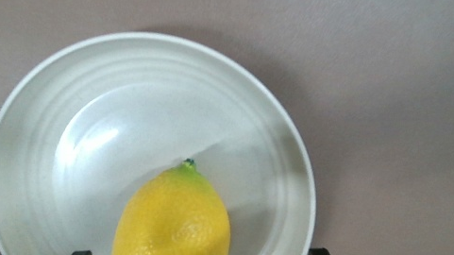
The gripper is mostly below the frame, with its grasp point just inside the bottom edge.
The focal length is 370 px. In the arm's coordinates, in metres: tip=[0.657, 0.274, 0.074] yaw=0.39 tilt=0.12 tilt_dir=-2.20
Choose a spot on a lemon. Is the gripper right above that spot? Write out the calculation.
Lemon: at (172, 237)
Spot straight below the gripper: (207, 236)
Error right in the image ≈ -0.016 m
Error up in the image ≈ 0.002 m
Image right, in the arm's axes = (cos(yaw), sin(yaw)) = (cos(0.39), sin(0.39)) = (0.925, 0.380)
Image up, in the arm's axes = (-sin(yaw), cos(yaw)) = (-0.380, 0.925)
Move = error right × image right + error up × image up = -0.016 × (0.925, 0.380) + 0.002 × (-0.380, 0.925) = (-0.016, -0.004) m
Target = tip + move = (0.657, 0.274) + (-0.016, -0.004) = (0.641, 0.270) m
Length of the move = √((-0.016)² + (-0.004)²) = 0.016 m
Lined up (within 0.02 m)? 0.016 < 0.02, so yes
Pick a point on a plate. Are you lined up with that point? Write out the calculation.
Plate: at (120, 106)
Spot straight below the gripper: (207, 236)
Error right in the image ≈ -0.061 m
Error up in the image ≈ 0.057 m
Image right, in the arm's axes = (cos(yaw), sin(yaw)) = (cos(0.39), sin(0.39)) = (0.925, 0.380)
Image up, in the arm's axes = (-sin(yaw), cos(yaw)) = (-0.380, 0.925)
Move = error right × image right + error up × image up = -0.061 × (0.925, 0.380) + 0.057 × (-0.380, 0.925) = (-0.078, 0.030) m
Target = tip + move = (0.657, 0.274) + (-0.078, 0.030) = (0.579, 0.304) m
Length of the move = √((-0.078)² + 0.030²) = 0.084 m
Lined up (within 0.02 m)? 0.084 ≥ 0.02, so no
